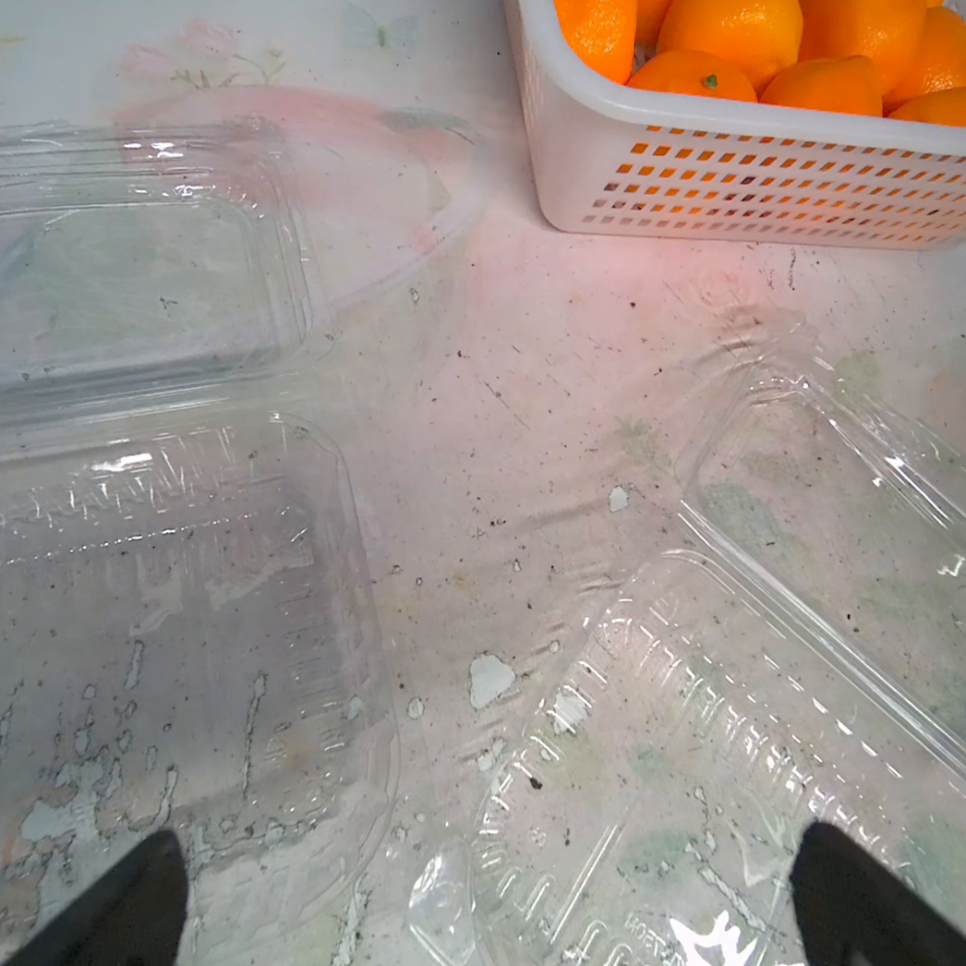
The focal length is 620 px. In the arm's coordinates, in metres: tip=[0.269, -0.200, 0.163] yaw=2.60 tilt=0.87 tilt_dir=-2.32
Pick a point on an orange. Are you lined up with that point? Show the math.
Orange: at (735, 10)
Spot straight below the gripper: (395, 780)
Gap right in the image: about 0.142 m
Gap up in the image: about 0.325 m
Image right, in the arm's axes = (cos(yaw), sin(yaw)) = (cos(2.60), sin(2.60)) = (-0.857, 0.516)
Image up, in the arm's axes = (-sin(yaw), cos(yaw)) = (-0.516, -0.857)
Move = gap right * image right + gap up * image up = 0.142 * (-0.857, 0.516) + 0.325 * (-0.516, -0.857) = (-0.289, -0.205) m
Target = tip + move = (0.269, -0.200) + (-0.289, -0.205) = (-0.020, -0.405) m
Length of the move = sqrt((-0.289)^2 + (-0.205)^2) = 0.354 m
Lined up (within 0.02 m)? 0.354 >= 0.02, so no
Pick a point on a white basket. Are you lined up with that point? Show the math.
White basket: at (649, 163)
Spot straight below the gripper: (395, 780)
Gap right in the image: about 0.092 m
Gap up in the image: about 0.231 m
Image right, in the arm's axes = (cos(yaw), sin(yaw)) = (cos(2.60), sin(2.60)) = (-0.857, 0.516)
Image up, in the arm's axes = (-sin(yaw), cos(yaw)) = (-0.516, -0.857)
Move = gap right * image right + gap up * image up = 0.092 * (-0.857, 0.516) + 0.231 * (-0.516, -0.857) = (-0.198, -0.150) m
Target = tip + move = (0.269, -0.200) + (-0.198, -0.150) = (0.071, -0.350) m
Length of the move = sqrt((-0.198)^2 + (-0.150)^2) = 0.248 m
Lined up (within 0.02 m)? 0.248 >= 0.02, so no
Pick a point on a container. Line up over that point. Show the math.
Container: at (3, 614)
Spot straight below the gripper: (395, 780)
Gap right in the image: about -0.145 m
Gap up in the image: about 0.054 m
Image right, in the arm's axes = (cos(yaw), sin(yaw)) = (cos(2.60), sin(2.60)) = (-0.857, 0.516)
Image up, in the arm's axes = (-sin(yaw), cos(yaw)) = (-0.516, -0.857)
Move = gap right * image right + gap up * image up = -0.145 * (-0.857, 0.516) + 0.054 * (-0.516, -0.857) = (0.096, -0.121) m
Target = tip + move = (0.269, -0.200) + (0.096, -0.121) = (0.365, -0.321) m
Length of the move = sqrt(0.096^2 + (-0.121)^2) = 0.154 m
Already lined up (within 0.02 m)? 0.154 >= 0.02, so no
